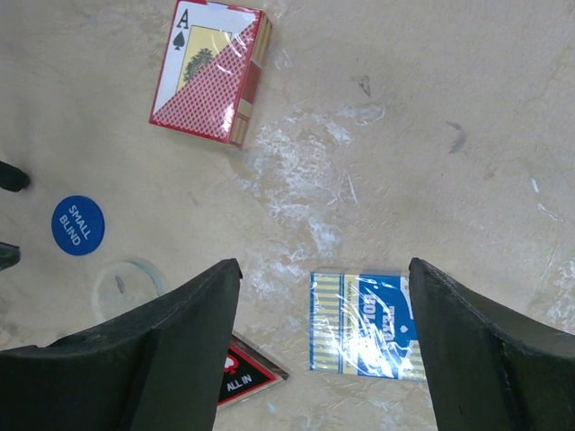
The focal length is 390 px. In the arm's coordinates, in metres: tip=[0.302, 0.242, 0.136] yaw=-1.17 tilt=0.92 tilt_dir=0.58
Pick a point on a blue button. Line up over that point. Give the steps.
Blue button: pixel (78, 224)
Spot straight below the gripper: (359, 275)
Gap right in the image ≈ -0.230 m
Gap up in the image ≈ 0.037 m
Image right, in the arm's axes = (cos(yaw), sin(yaw)) = (cos(-1.17), sin(-1.17)) = (0.390, -0.921)
Image up, in the arm's axes = (-sin(yaw), cos(yaw)) = (0.921, 0.390)
Move = gap right * image right + gap up * image up = -0.230 * (0.390, -0.921) + 0.037 * (0.921, 0.390) = (-0.056, 0.226) m
Target = tip + move = (0.302, 0.242) + (-0.056, 0.226) = (0.246, 0.468) m
Distance to move = sqrt((-0.056)^2 + 0.226^2) = 0.233 m
Already lined up (within 0.02 m)? 0.233 >= 0.02, so no
